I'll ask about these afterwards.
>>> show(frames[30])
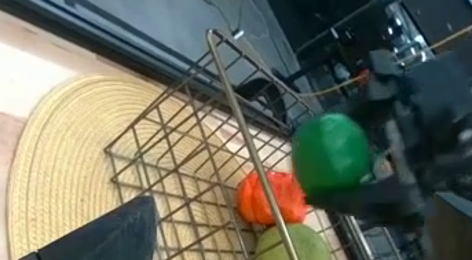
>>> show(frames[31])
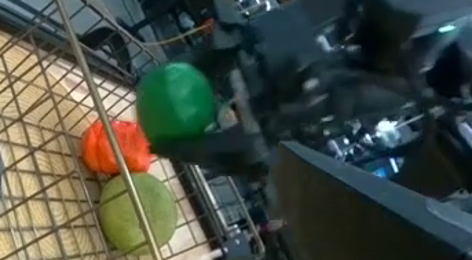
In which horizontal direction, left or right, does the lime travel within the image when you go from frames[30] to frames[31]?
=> left
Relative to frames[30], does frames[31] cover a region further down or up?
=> down
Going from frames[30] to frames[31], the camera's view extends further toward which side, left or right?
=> right
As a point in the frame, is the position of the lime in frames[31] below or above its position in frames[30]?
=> above
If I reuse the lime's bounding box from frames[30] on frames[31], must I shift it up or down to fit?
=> up
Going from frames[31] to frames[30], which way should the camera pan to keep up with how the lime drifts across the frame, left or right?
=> right
